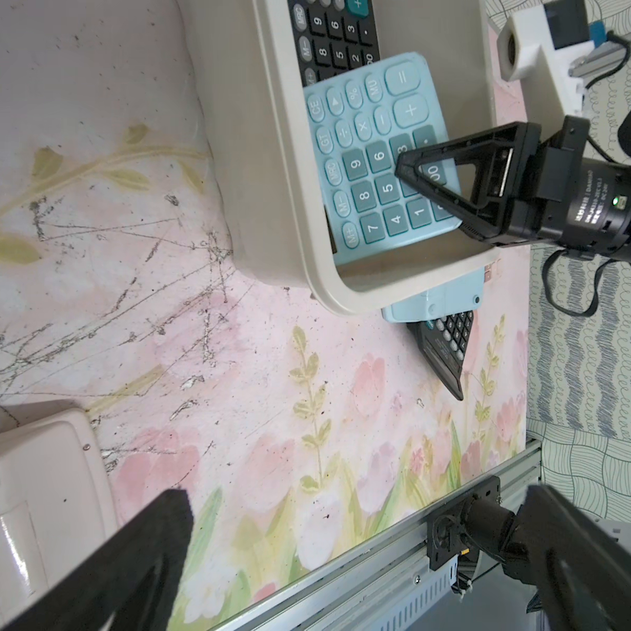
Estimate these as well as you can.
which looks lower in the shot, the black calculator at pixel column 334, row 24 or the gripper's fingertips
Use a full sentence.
In the shot, the gripper's fingertips appear lower than the black calculator at pixel column 334, row 24.

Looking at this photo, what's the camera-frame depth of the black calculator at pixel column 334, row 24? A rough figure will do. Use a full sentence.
In this image, the depth of the black calculator at pixel column 334, row 24 is roughly 29cm.

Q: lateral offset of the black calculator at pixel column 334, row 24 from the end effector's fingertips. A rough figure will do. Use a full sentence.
Seen from the wrist camera, the black calculator at pixel column 334, row 24 is offset from the fingertips by 2cm to the left.

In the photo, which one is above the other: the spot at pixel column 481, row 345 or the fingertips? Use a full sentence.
The spot at pixel column 481, row 345 appears above the fingertips in the photo.

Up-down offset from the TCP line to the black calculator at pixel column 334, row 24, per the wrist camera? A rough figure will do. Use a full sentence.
To bring the jaws onto the black calculator at pixel column 334, row 24 vertically in the wrist view, the gripper should travel 15cm up.

